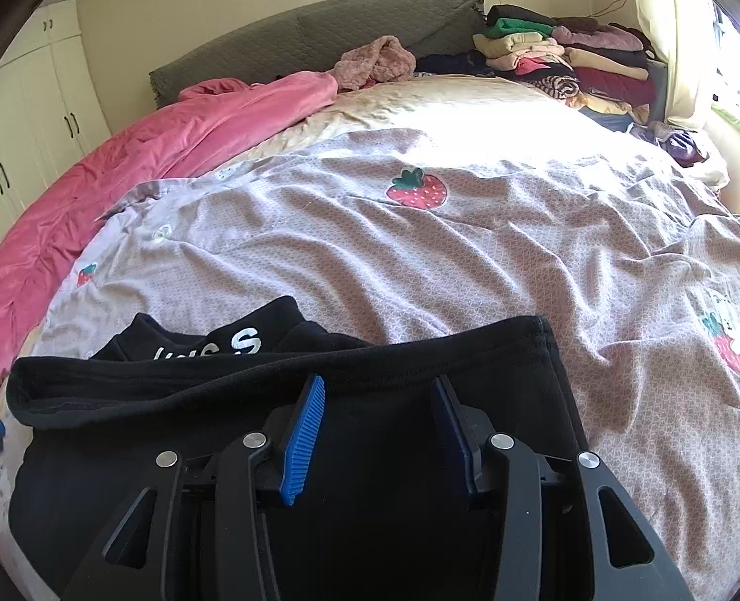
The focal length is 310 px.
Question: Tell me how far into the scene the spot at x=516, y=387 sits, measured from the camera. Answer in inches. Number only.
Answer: 4.0

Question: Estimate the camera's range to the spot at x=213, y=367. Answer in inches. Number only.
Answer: 5.7

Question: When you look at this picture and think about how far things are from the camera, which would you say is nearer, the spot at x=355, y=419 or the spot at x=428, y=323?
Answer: spot at x=355, y=419

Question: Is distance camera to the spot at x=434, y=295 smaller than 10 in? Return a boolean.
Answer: True

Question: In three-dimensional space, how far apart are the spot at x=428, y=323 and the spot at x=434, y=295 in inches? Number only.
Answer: 0.9

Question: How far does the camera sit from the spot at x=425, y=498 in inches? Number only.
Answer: 3.7

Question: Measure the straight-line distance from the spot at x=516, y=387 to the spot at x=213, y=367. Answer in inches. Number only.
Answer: 5.7

